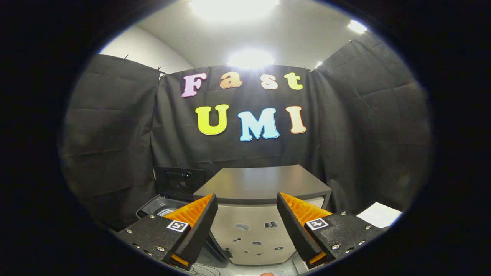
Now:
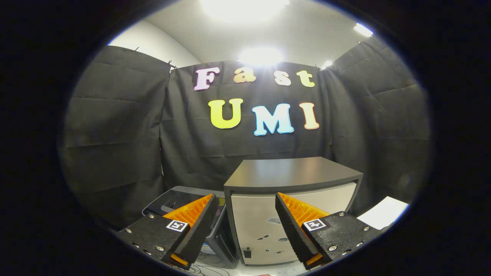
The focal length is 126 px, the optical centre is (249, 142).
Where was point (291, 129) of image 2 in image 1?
[277, 134]
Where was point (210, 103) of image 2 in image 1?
[197, 110]
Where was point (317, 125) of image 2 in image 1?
[303, 129]
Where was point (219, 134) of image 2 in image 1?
[206, 140]
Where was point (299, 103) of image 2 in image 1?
[285, 107]
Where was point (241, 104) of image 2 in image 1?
[227, 110]
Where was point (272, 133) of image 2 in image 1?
[258, 139]
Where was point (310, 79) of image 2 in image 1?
[298, 81]
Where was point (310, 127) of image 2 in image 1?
[297, 131]
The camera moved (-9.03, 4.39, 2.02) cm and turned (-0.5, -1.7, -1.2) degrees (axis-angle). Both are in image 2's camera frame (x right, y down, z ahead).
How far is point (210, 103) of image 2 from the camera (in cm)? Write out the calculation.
Match in image 1: (197, 110)
Lens distortion: too large to triangulate
Estimated depth: about 109.0 cm
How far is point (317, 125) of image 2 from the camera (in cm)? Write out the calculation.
Match in image 1: (303, 129)
Lens distortion: too large to triangulate
Estimated depth: about 101.3 cm
